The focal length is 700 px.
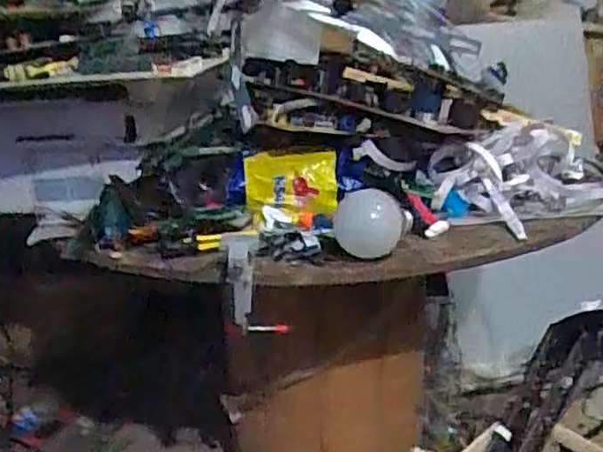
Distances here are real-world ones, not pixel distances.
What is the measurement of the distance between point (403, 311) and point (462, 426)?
0.29 m

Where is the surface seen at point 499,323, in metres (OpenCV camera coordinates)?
(0.395, 0.195, 1.392)

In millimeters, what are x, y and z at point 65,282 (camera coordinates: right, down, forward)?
(-429, 102, 1272)

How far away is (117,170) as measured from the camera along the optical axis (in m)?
0.80

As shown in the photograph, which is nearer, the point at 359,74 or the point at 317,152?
the point at 317,152

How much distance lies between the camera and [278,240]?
688 mm

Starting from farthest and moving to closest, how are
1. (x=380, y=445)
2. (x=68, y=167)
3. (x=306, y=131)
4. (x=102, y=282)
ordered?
(x=102, y=282) > (x=380, y=445) > (x=68, y=167) > (x=306, y=131)

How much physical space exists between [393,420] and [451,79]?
1.446ft

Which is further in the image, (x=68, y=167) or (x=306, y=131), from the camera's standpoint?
(x=68, y=167)

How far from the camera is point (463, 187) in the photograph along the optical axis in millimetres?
759

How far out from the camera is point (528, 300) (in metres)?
1.34

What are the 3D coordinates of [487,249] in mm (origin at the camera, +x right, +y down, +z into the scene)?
(184, 23, 689)

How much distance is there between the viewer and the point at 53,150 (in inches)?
32.31

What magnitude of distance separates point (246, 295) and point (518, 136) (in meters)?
0.36

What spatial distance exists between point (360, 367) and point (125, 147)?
15.82 inches

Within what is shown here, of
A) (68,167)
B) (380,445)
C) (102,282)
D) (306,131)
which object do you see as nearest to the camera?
(306,131)

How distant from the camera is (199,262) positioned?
66.7 centimetres

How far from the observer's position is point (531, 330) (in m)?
1.38

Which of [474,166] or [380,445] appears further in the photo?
[380,445]

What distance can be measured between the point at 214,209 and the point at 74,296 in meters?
0.66

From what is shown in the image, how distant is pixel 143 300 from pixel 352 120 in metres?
0.66

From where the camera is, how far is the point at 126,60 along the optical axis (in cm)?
72.9

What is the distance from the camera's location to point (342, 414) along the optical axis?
0.91 m
